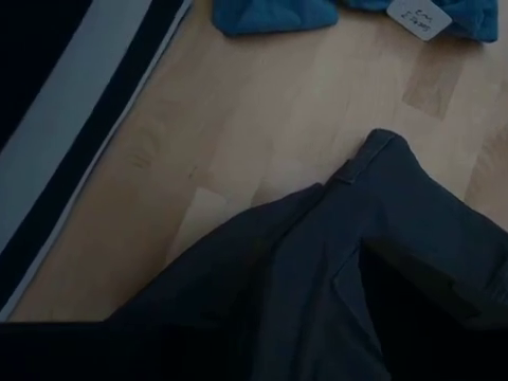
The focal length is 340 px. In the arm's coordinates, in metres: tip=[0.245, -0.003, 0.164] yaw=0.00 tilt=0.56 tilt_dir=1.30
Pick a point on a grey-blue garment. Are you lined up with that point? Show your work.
Grey-blue garment: at (248, 19)
Where the gripper would land: (259, 257)
Gap right in the picture ≈ -0.015 m
Gap up in the picture ≈ 0.189 m
Picture right, in the arm's axes = (cos(yaw), sin(yaw)) = (cos(0.00), sin(0.00)) = (1.000, 0.000)
Picture up, in the arm's axes = (-sin(yaw), cos(yaw)) = (0.000, 1.000)
Move = gap right × picture right + gap up × picture up = -0.015 × (1.000, 0.000) + 0.189 × (0.000, 1.000) = (-0.015, 0.189) m
Target = tip + move = (0.245, -0.003) + (-0.015, 0.189) = (0.230, 0.186) m
Length of the move = √((-0.015)² + 0.189²) = 0.190 m
Lined up (within 0.02 m)? 0.190 ≥ 0.02, so no
